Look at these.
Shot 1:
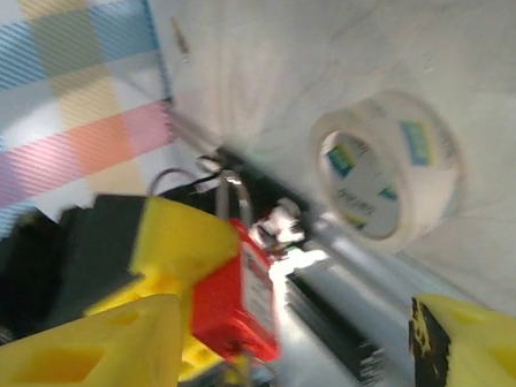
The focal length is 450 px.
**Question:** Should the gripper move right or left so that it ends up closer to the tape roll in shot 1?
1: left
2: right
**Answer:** 2

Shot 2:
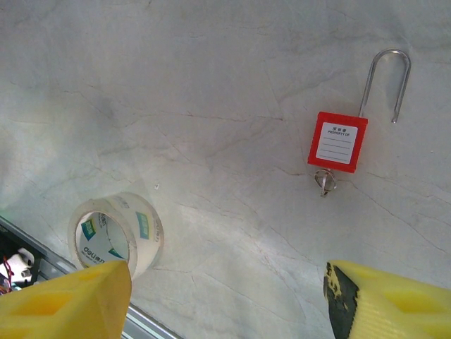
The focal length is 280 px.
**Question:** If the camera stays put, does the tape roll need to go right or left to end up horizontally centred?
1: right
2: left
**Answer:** 1

